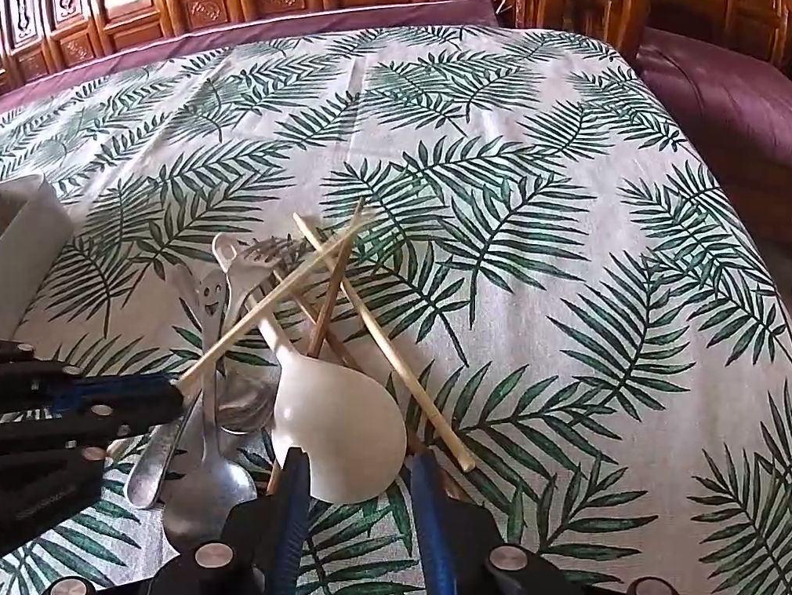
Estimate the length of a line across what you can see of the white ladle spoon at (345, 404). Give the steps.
Actual size ≈ 4.9 cm
Edges: (274, 414), (392, 398)
Size in the image = √((392 - 274)² + (414 - 398)²) = 119 px
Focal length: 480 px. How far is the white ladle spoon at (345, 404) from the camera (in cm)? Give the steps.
Distance = focal length × actual size / size in the image = 480 × 4.9 / 119 = 19.8 cm
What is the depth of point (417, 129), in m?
0.351
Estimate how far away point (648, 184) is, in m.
0.289
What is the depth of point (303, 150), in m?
0.347
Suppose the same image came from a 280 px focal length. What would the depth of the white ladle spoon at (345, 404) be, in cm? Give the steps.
Distance = focal length × actual size / size in the image = 280 × 4.9 / 119 = 11.5 cm
